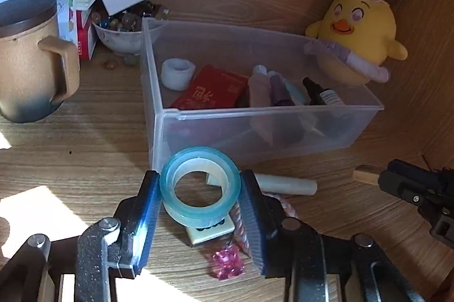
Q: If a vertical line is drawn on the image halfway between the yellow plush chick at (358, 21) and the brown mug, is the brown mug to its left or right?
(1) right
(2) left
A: (2) left
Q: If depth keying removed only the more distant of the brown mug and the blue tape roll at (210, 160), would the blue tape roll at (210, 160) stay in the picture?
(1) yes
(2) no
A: (1) yes
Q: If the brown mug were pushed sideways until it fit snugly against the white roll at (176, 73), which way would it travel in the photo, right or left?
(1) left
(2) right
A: (2) right
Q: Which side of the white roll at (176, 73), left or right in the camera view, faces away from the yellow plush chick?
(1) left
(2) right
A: (1) left
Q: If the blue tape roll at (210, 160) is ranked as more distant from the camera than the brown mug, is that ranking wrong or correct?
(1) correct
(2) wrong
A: (2) wrong
